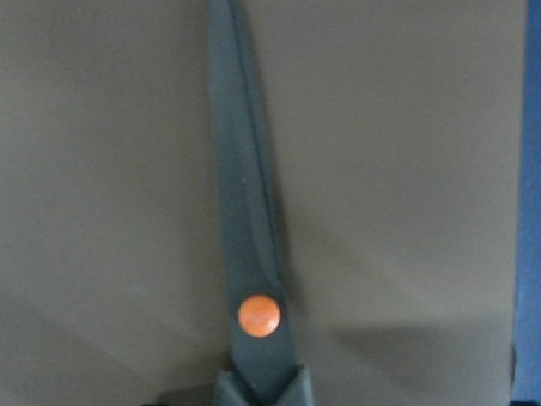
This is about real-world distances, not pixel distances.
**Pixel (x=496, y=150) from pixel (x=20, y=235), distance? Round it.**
12 centimeters.

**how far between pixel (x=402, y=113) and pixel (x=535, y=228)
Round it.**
5 centimeters.

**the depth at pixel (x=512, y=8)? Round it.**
14 centimeters.

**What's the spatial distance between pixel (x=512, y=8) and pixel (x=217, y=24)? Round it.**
7 centimeters.

